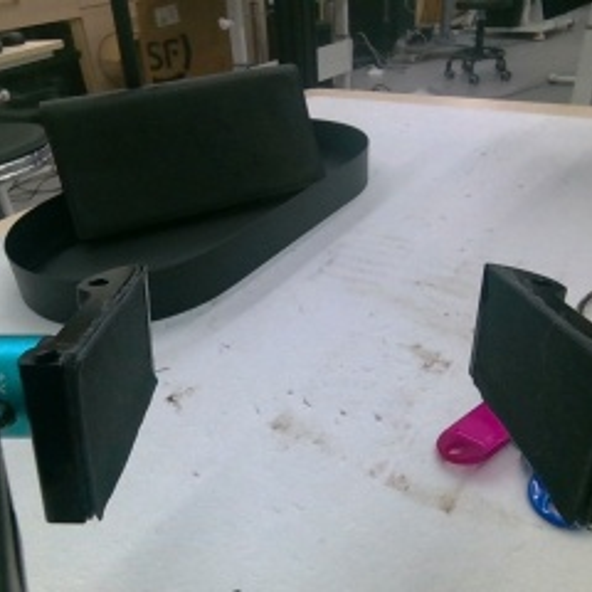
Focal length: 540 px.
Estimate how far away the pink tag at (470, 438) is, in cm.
19.6
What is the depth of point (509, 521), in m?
0.173
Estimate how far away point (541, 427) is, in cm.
8.5
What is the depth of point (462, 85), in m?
3.200
